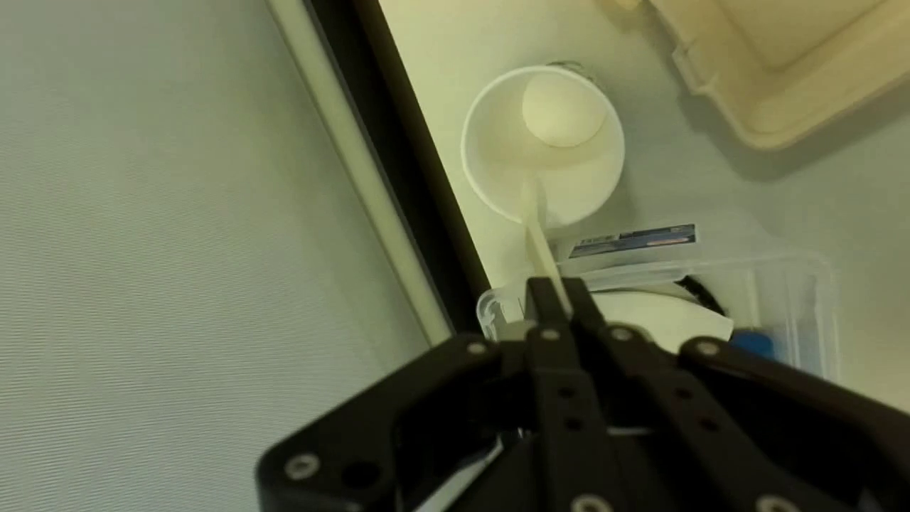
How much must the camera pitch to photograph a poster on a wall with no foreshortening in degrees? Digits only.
55
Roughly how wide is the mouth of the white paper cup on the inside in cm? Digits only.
8
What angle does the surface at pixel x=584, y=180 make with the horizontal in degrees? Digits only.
86
